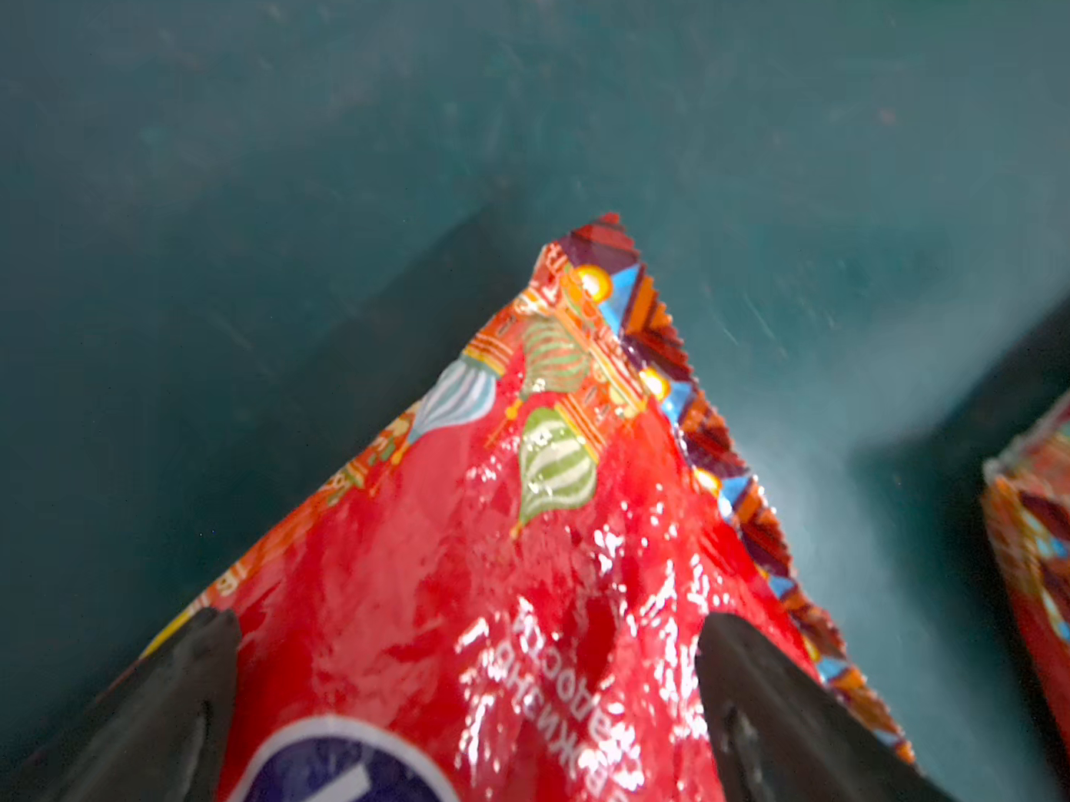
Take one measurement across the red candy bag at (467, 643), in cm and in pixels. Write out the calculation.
Real size ~ 12.3 cm
Edge pixels: (220, 779), (758, 485)
Size in the image = sqrt((758 - 220)**2 + (779 - 485)**2) = 613 px
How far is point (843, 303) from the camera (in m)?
0.15
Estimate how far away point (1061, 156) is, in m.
0.18
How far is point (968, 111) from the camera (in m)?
0.17
